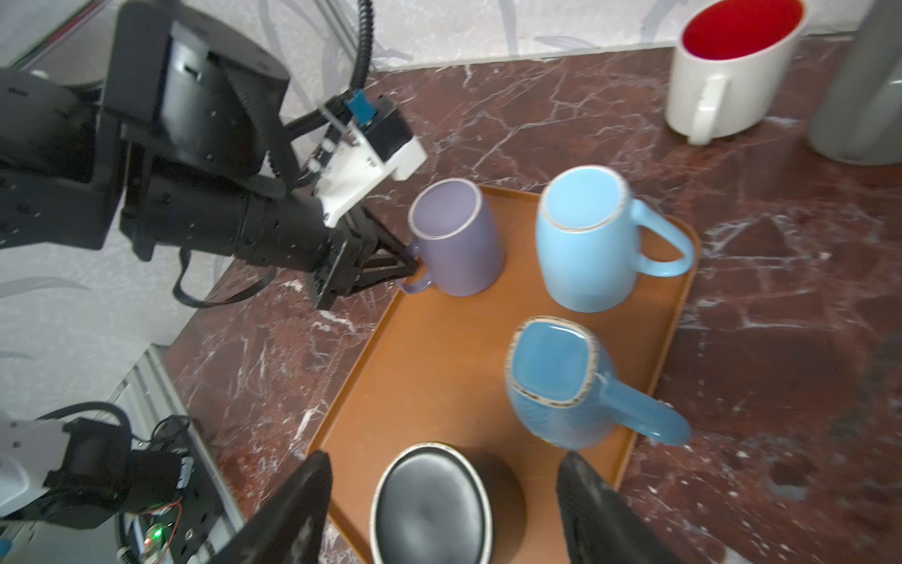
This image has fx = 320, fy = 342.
How far do I shift left or right to line up with the white ceramic mug at 737,42? Reply in plain English. Answer: 0.287 m to the right to line up with the white ceramic mug at 737,42.
Does the tray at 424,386 appear on the right-hand side relative to the gripper? Reply YES or NO. Answer: NO
Please report the left/right offset of the lilac ceramic mug at 458,247 from the gripper. Reply in plain English. Answer: That's 0.021 m to the right.
Say whether I should move up or down, in my camera's view, to point at the white ceramic mug at 737,42. Reply in plain English. Answer: It has to go up to point at the white ceramic mug at 737,42.
In gripper-forward terms, how far away is the lilac ceramic mug at 458,247 from the tips? Reply in plain English. Answer: Still 0.217 m.
How far must you still advance to be level with the tray? Reply in plain English. Answer: 0.190 m or so.
How far ahead of your fingertips is the white ceramic mug at 737,42, counting only the way the gripper faces? Reply in plain English. Answer: About 0.300 m.
